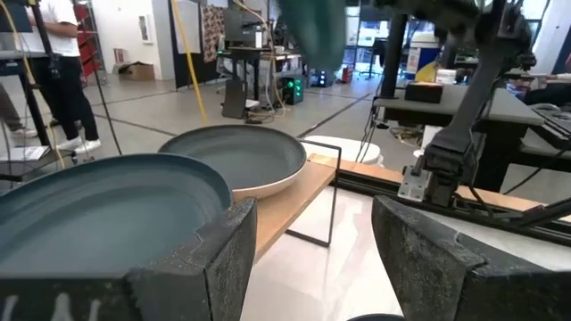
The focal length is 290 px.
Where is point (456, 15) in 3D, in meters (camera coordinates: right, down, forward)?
(0.215, -0.187, 0.364)

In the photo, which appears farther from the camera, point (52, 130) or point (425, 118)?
point (52, 130)

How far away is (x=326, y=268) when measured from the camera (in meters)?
0.45

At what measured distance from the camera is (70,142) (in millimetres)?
2674

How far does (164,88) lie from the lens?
5210 mm

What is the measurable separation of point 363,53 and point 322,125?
227.2 cm

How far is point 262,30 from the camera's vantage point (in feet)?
11.92

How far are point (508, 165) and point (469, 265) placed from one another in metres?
0.97

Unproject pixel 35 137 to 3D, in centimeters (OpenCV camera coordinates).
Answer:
(-239.0, -23.5, 270.0)

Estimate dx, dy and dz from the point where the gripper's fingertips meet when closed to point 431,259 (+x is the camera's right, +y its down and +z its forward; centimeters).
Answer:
(2.4, 0.4, -4.0)

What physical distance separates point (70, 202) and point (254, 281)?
0.26 metres

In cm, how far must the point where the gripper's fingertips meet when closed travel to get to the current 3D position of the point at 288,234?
42.5

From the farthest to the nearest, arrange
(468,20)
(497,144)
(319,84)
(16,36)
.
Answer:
(319,84)
(16,36)
(497,144)
(468,20)

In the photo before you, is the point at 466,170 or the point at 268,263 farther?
the point at 466,170

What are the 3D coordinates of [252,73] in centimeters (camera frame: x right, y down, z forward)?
(-51.1, -127.5, 412.6)

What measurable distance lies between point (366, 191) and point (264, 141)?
318 millimetres

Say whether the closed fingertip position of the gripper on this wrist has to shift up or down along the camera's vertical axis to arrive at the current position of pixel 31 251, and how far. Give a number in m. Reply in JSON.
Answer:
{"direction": "down", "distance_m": 0.048}

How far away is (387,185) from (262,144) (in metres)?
0.37

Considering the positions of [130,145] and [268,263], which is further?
[130,145]

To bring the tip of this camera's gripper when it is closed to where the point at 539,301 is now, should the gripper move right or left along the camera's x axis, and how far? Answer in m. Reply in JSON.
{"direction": "right", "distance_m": 0.028}

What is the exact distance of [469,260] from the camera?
60 mm

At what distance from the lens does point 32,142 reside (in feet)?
8.59

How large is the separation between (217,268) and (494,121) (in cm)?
94.5

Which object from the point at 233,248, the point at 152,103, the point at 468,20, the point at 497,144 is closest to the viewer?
the point at 233,248

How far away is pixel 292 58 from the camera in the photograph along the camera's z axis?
4740 millimetres

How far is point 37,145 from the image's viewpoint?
255.9 centimetres

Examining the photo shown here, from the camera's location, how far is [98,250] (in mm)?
215
